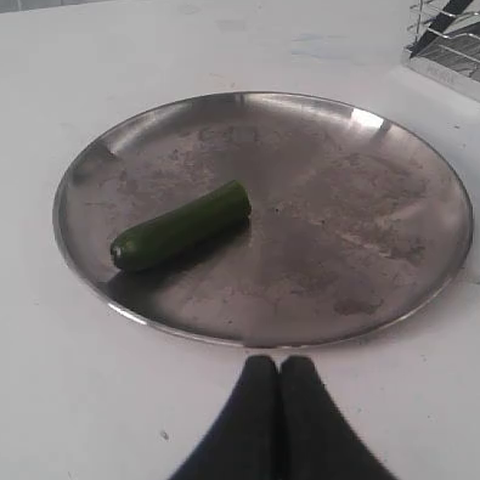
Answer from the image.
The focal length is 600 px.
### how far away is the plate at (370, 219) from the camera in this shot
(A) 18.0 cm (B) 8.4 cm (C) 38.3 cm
C

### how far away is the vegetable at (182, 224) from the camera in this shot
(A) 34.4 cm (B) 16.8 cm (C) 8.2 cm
A

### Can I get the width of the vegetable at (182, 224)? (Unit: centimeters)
2.5 cm

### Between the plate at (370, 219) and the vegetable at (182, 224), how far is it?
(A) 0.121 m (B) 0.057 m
A

